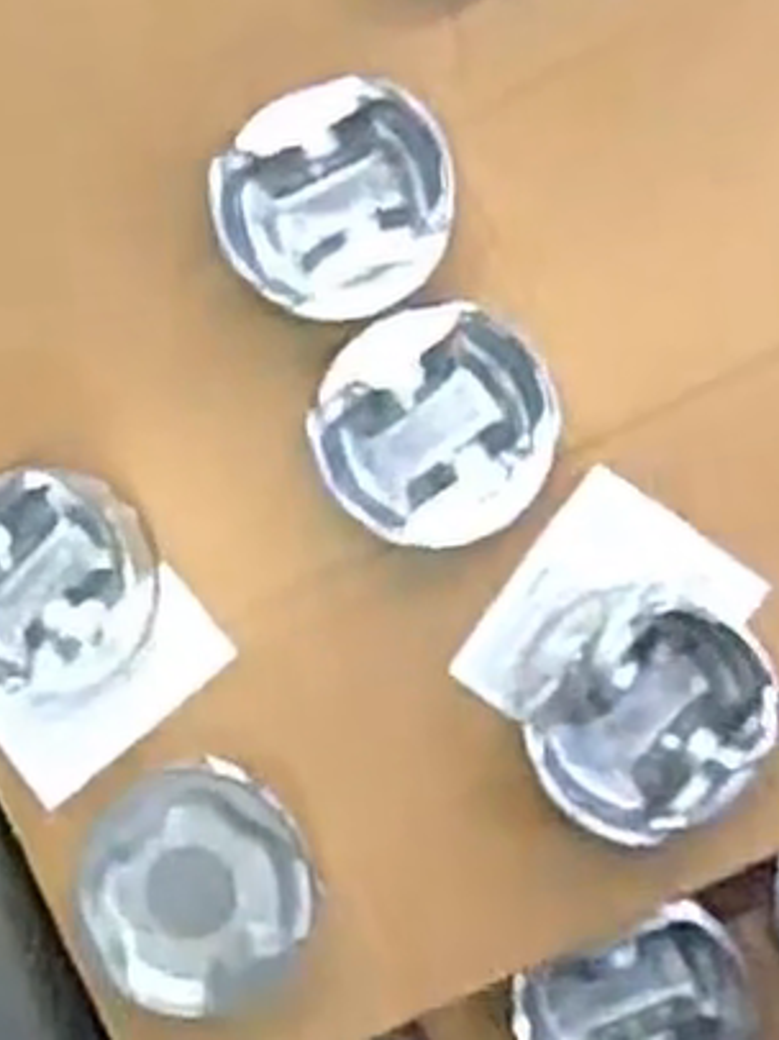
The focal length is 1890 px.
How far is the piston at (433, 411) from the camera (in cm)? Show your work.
Opposite edges: (306, 425), (562, 425)
Physical span ≈ 10.4 cm
Span in the image = 562 − 306 = 256 px
Depth = focal length × physical span / span in the image = 1890 × 10.4 / 256 = 76.8 cm
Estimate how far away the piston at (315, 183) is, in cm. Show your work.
Opposite edges: (208, 199), (455, 199)
Physical span ≈ 10.2 cm
Span in the image = 455 − 208 = 247 px
Depth = focal length × physical span / span in the image = 1890 × 10.2 / 247 = 78.0 cm
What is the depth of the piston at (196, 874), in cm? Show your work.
Opposite edges: (202, 758), (202, 1020)
Physical span ≈ 10.7 cm
Span in the image = 1020 − 758 = 262 px
Depth = focal length × physical span / span in the image = 1890 × 10.7 / 262 = 77.2 cm
